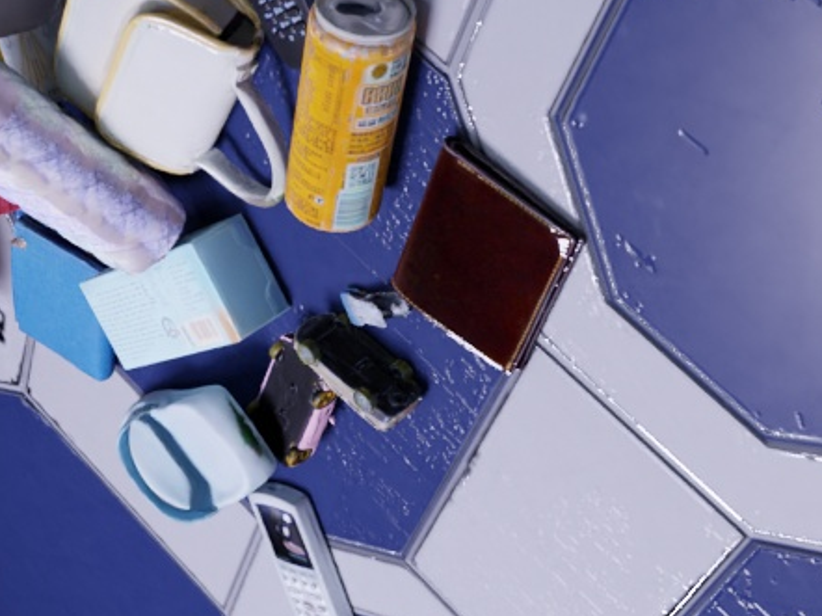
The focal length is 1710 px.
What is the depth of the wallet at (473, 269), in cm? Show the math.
Edge pixels: (446, 140), (510, 371)
Physical span across the line of sight ≈ 13.6 cm
Span in pixels = √((510 - 446)² + (371 - 140)²) = 240 px
Distance = focal length × physical span / span in pixels = 1710 × 13.6 / 240 = 96.9 cm
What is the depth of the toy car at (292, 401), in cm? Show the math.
Edge pixels: (269, 349), (329, 427)
Physical span across the line of sight ≈ 6.7 cm
Span in pixels = √((329 - 269)² + (427 - 349)²) = 98 px
Distance = focal length × physical span / span in pixels = 1710 × 6.7 / 98 = 116.9 cm
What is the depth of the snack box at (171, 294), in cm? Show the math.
Edge pixels: (106, 337), (270, 264)
Physical span across the line of sight ≈ 12.7 cm
Span in pixels = √((270 - 106)² + (337 - 264)²) = 180 px
Distance = focal length × physical span / span in pixels = 1710 × 12.7 / 180 = 120.7 cm
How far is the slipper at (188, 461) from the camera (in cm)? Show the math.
Edge pixels: (149, 393), (226, 507)
Physical span across the line of sight ≈ 10.3 cm
Span in pixels = √((226 - 149)² + (507 - 393)²) = 138 px
Distance = focal length × physical span / span in pixels = 1710 × 10.3 / 138 = 127.6 cm
